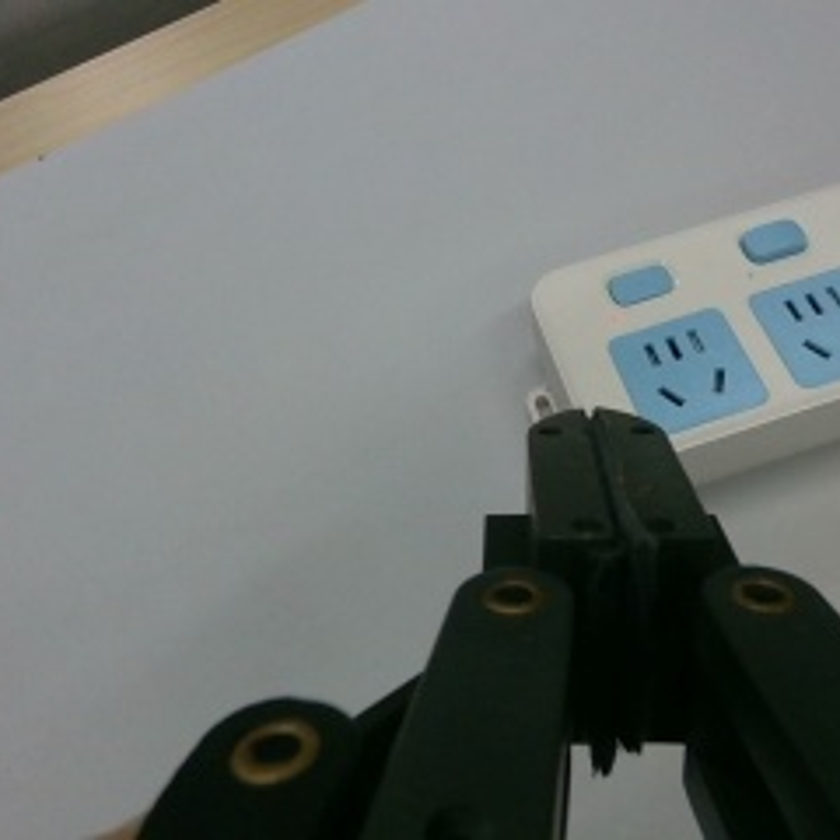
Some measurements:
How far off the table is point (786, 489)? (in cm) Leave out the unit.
0.0
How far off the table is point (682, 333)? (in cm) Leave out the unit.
3.2
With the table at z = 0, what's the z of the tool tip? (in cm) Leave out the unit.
10.3
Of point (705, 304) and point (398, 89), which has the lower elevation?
point (398, 89)
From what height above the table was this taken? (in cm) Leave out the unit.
20.5
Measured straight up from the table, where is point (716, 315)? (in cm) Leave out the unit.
3.2
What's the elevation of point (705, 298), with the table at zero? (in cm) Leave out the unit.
3.2
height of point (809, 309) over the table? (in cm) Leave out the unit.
3.3
